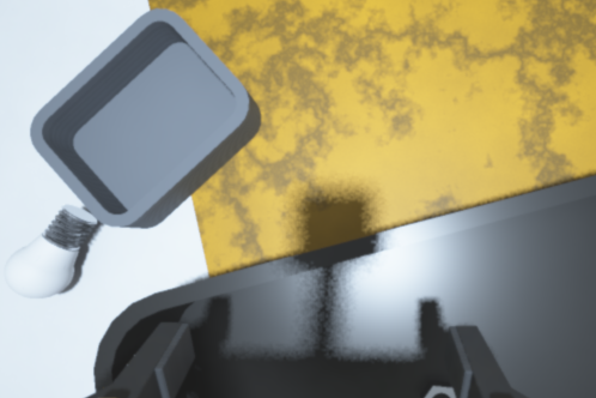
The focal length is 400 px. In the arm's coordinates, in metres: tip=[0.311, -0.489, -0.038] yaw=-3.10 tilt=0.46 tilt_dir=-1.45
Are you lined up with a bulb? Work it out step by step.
Bulb: pixel (49, 255)
Going straight down, the gripper lands at: (332, 312)
Error right in the image ≈ -0.133 m
Error up in the image ≈ 0.028 m
Image right, in the arm's axes = (cos(yaw), sin(yaw)) = (cos(-3.10), sin(-3.10)) = (-0.999, -0.042)
Image up, in the arm's axes = (-sin(yaw), cos(yaw)) = (0.042, -0.999)
Move = error right * image right + error up * image up = -0.133 * (-0.999, -0.042) + 0.028 * (0.042, -0.999) = (0.134, -0.022) m
New position = tip + move = (0.311, -0.489) + (0.134, -0.022) = (0.445, -0.511) m
Distance to move = sqrt(0.134^2 + (-0.022)^2) = 0.136 m
Lined up (within 0.02 m)? 0.136 >= 0.02, so no
